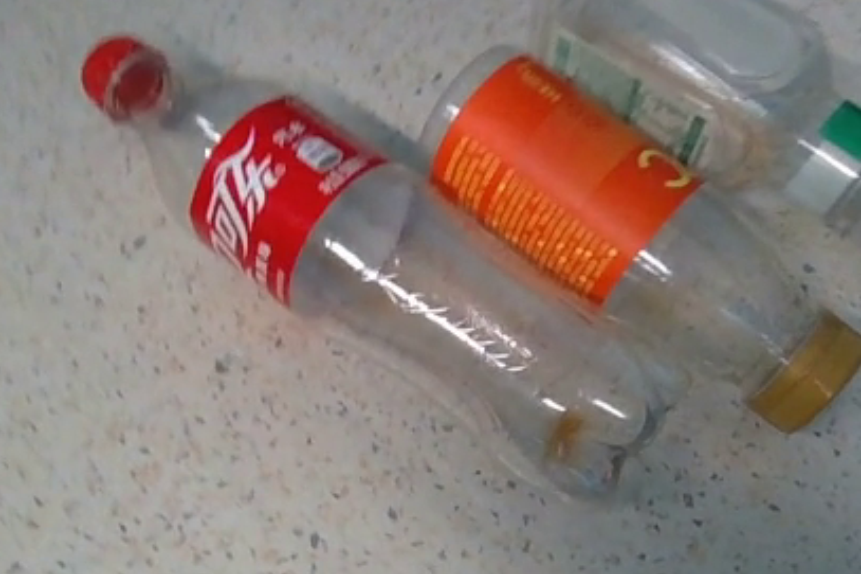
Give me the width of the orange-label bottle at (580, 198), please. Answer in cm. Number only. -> 5.3
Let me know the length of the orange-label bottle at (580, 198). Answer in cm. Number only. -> 7.6
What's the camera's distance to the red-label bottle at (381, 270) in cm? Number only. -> 25.8
